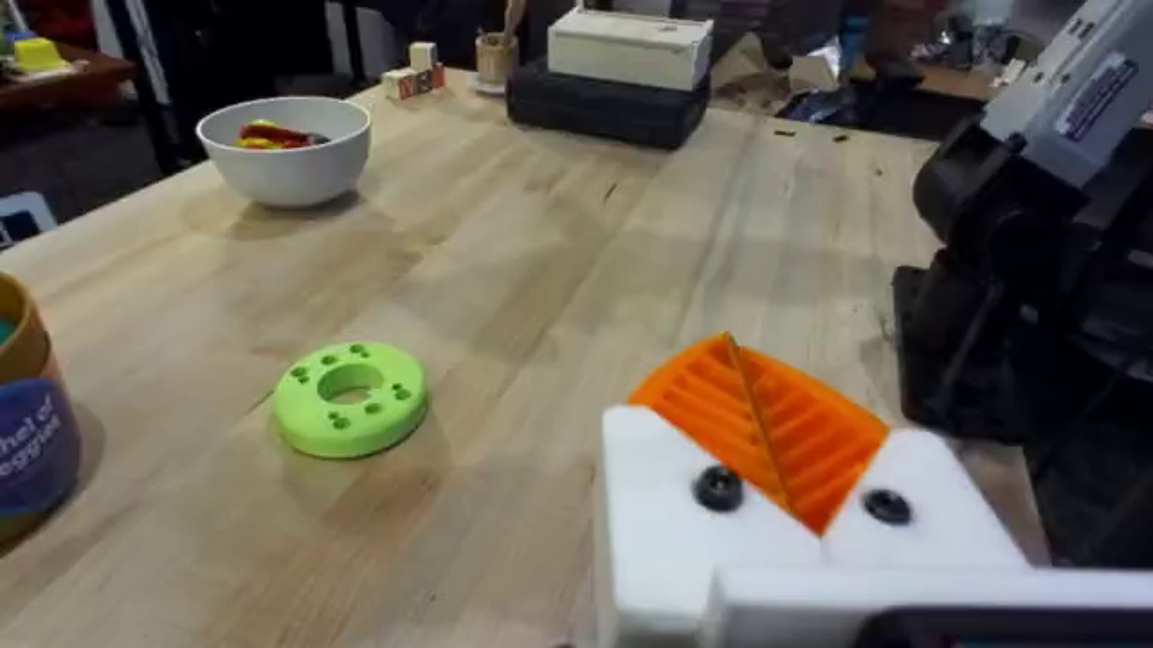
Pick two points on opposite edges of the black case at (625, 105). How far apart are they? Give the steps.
True size: about 24.7 cm
Edges: (507, 93), (702, 113)
Apparent size = sqrt((702 - 507)^2 + (113 - 93)^2) = 196 px
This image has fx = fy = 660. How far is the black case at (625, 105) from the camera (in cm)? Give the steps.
Distance = focal length * true size / apparent size = 660 * 24.7 / 196 = 83.2 cm
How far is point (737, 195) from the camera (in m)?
0.697
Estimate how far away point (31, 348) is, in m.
0.303
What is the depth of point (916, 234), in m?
0.640
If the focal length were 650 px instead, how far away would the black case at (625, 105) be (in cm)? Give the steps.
Distance = focal length * true size / apparent size = 650 * 24.7 / 196 = 81.9 cm
